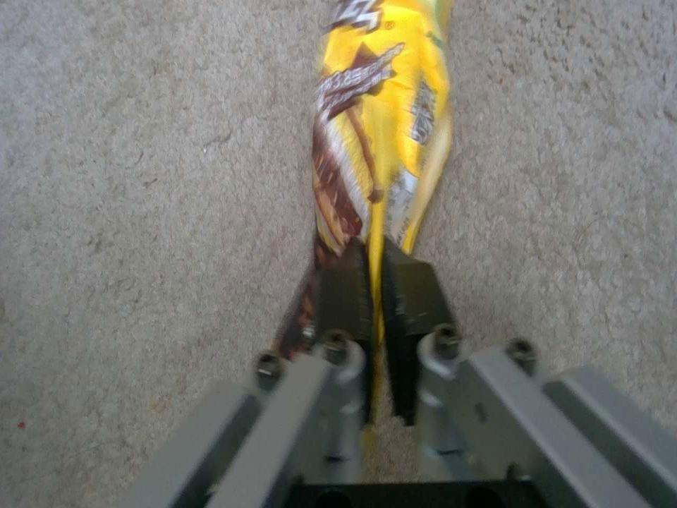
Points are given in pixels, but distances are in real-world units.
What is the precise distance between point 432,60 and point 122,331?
0.478 ft

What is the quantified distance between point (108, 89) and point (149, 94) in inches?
0.78

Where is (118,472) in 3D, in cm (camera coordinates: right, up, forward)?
(-8.3, -6.3, 12.9)

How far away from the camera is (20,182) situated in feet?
0.492

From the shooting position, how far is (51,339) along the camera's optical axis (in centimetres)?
13.7

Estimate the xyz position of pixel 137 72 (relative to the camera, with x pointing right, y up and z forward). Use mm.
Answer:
(-92, 62, 156)

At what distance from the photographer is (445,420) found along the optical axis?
9.1 centimetres

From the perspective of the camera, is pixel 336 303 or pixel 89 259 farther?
pixel 89 259

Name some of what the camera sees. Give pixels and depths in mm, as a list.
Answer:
- yellow wrapper (380, 121): 122 mm

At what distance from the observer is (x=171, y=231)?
14.3 cm

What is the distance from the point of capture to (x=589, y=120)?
0.449ft

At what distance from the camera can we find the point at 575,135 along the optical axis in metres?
0.136

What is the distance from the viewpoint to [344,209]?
0.123 meters

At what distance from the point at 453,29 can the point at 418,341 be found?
0.109 meters

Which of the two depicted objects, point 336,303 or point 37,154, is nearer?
point 336,303

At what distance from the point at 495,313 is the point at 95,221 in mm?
165

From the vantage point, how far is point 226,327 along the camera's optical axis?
13.6cm
